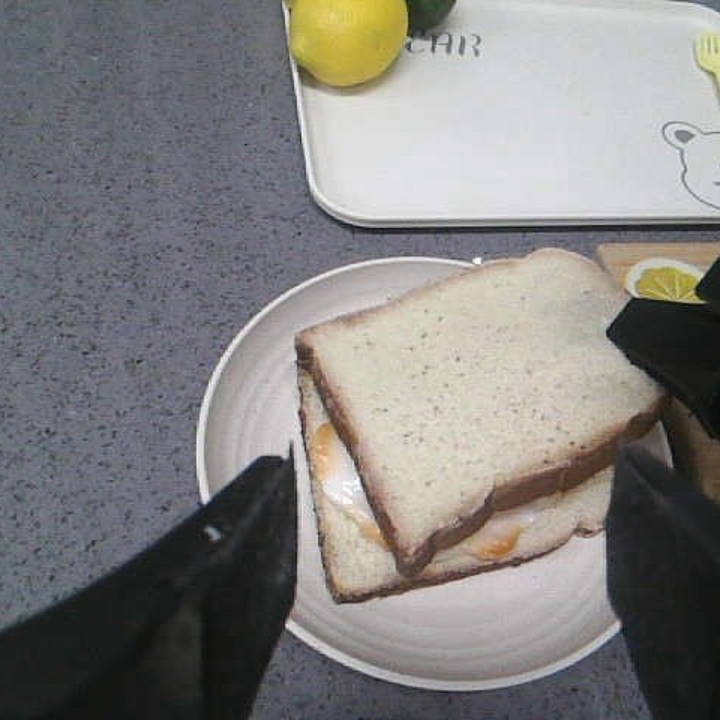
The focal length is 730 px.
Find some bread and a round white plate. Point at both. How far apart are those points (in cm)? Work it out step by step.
Bread: pixel (480, 393), depth ≈ 29.0 cm
Round white plate: pixel (510, 626), depth ≈ 28.4 cm
Difference across the image ≈ 8.9 cm
Depth difference = 29.0 - 28.4 = 0.6 cm
Distance = √(difference across the image² + depth difference²) = √(8.9² + 0.6²) = 8.9 cm
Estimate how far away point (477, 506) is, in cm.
26.4
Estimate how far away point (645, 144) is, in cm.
51.1
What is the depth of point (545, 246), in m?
0.431
